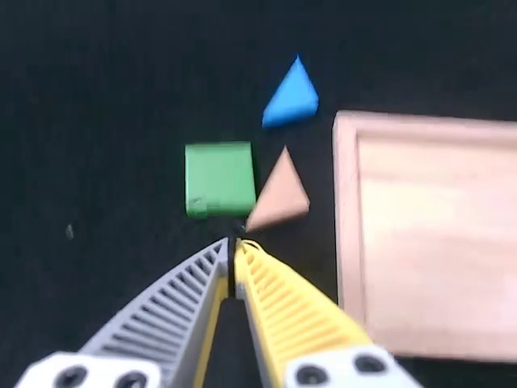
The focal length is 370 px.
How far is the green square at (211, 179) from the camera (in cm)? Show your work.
Real size: about 3.4 cm
Edges: (186, 180), (253, 178)
Apparent size = sqrt((253 - 186)^2 + (180 - 178)^2) = 67 px
Depth = focal length * real size / apparent size = 370 * 3.4 / 67 = 18.8 cm
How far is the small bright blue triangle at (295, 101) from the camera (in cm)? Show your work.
Real size: about 2.5 cm
Edges: (276, 89), (314, 113)
Apparent size = sqrt((314 - 276)^2 + (113 - 89)^2) = 45 px
Depth = focal length * real size / apparent size = 370 * 2.5 / 45 = 20.6 cm
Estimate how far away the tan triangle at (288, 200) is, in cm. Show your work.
Real size: about 2.5 cm
Edges: (263, 187), (308, 210)
Apparent size = sqrt((308 - 263)^2 + (210 - 187)^2) = 51 px
Depth = focal length * real size / apparent size = 370 * 2.5 / 51 = 18.1 cm
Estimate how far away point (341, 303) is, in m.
0.165
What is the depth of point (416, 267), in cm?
17.5
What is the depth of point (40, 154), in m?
0.199
